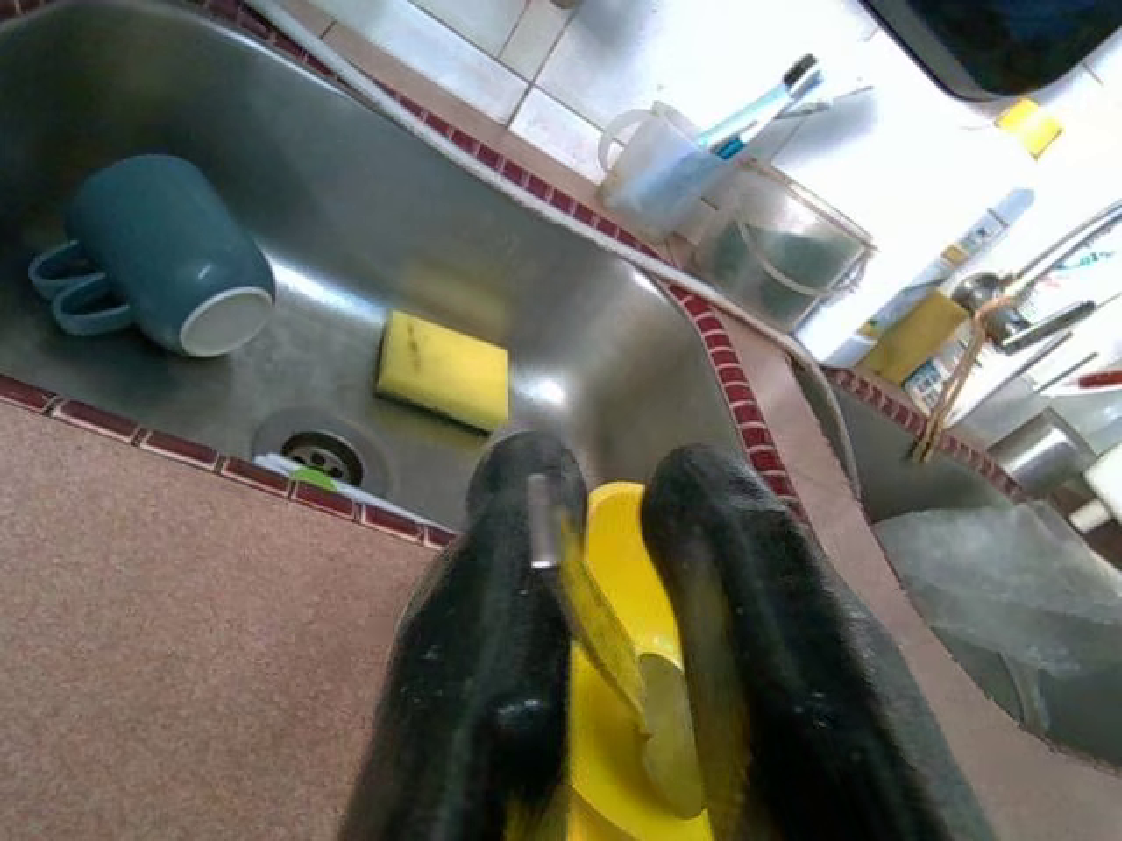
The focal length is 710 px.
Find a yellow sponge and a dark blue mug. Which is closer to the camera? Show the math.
Yellow sponge: pixel (442, 370), depth ~ 50.7 cm
Dark blue mug: pixel (169, 253), depth ~ 37.6 cm
Depths: 37.6 < 50.7
Closer to the camera: dark blue mug
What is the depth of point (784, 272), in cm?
50.4
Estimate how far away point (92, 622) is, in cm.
14.6
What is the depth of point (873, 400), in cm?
64.3
